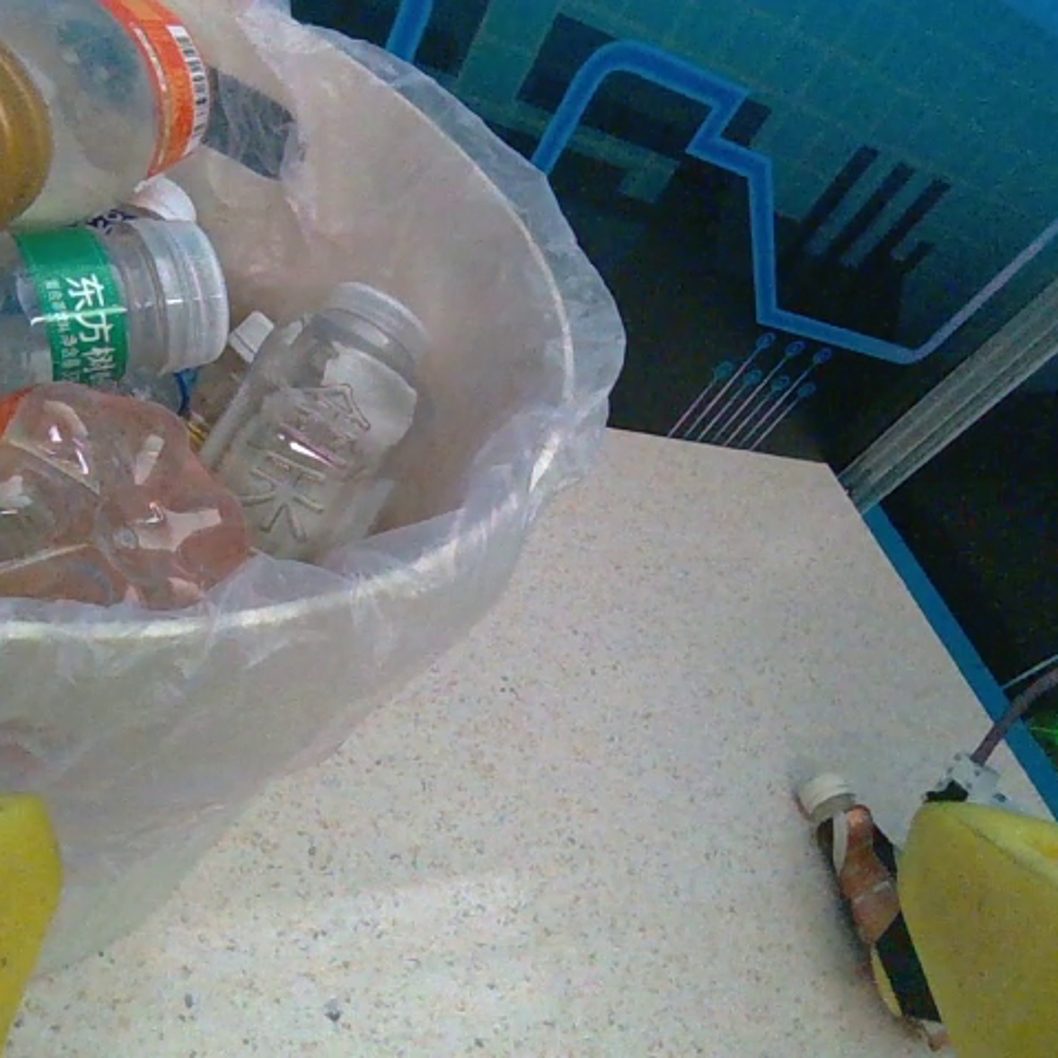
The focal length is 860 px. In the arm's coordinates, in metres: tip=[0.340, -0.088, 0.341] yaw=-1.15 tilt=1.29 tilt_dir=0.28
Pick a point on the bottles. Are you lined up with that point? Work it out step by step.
Bottles: at (69, 497)
Spot straight below the gripper: below the picture
Gap right in the picture ≈ -0.058 m
Gap up in the picture ≈ 0.066 m
Picture right, in the arm's axes = (cos(yaw), sin(yaw)) = (cos(-1.15), sin(-1.15)) = (0.408, -0.913)
Picture up, in the arm's axes = (-sin(yaw), cos(yaw)) = (0.913, 0.408)
Move = gap right × picture right + gap up × picture up = -0.058 × (0.408, -0.913) + 0.066 × (0.913, 0.408) = (0.037, 0.080) m
Goal = tip + move = (0.340, -0.088) + (0.037, 0.080) = (0.377, -0.008) m
Length of the move = √(0.037² + 0.080²) = 0.088 m
Lined up (within 0.02 m)? 0.088 ≥ 0.02, so no
